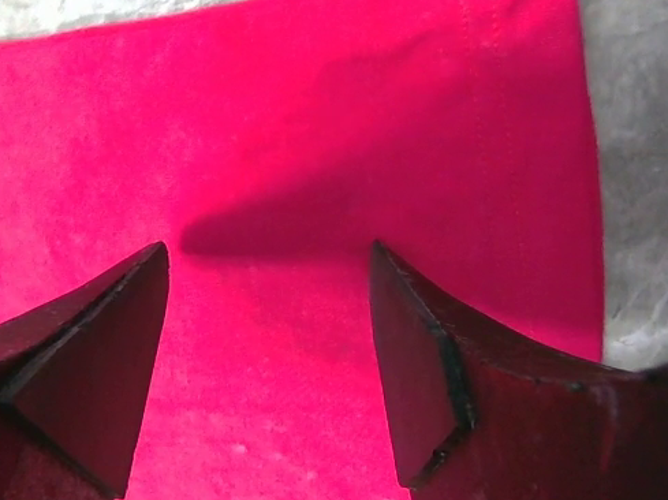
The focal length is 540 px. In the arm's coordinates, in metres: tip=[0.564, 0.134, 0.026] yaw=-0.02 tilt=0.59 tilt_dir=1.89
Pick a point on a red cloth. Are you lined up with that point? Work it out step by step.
Red cloth: at (403, 107)
Going straight down, the gripper lands at: (272, 246)
Error right in the picture ≈ 0.035 m
Error up in the picture ≈ 0.042 m
Picture right, in the arm's axes = (cos(yaw), sin(yaw)) = (cos(-0.02), sin(-0.02)) = (1.000, -0.020)
Picture up, in the arm's axes = (-sin(yaw), cos(yaw)) = (0.020, 1.000)
Move = error right × picture right + error up × picture up = 0.035 × (1.000, -0.020) + 0.042 × (0.020, 1.000) = (0.036, 0.041) m
Goal = tip + move = (0.564, 0.134) + (0.036, 0.041) = (0.600, 0.175) m
Distance to move = √(0.036² + 0.041²) = 0.055 m
Lined up (within 0.02 m)? 0.055 ≥ 0.02, so no
